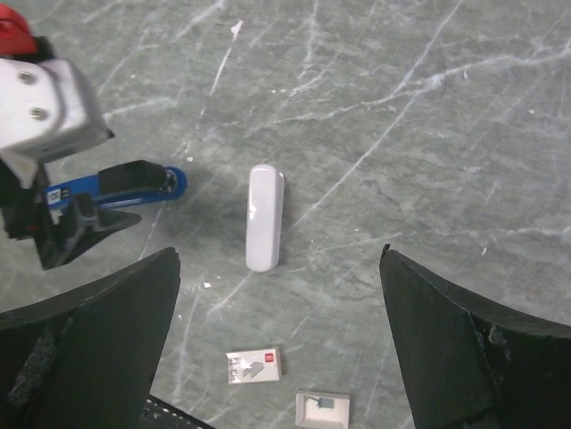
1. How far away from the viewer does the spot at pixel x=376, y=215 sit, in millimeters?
368
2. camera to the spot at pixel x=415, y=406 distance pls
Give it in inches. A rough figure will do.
4
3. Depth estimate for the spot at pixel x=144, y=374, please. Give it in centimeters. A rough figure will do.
11
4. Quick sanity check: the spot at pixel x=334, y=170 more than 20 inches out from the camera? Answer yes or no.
No
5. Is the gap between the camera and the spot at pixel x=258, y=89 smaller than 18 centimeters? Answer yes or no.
No
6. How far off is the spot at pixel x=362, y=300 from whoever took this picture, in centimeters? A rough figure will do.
36
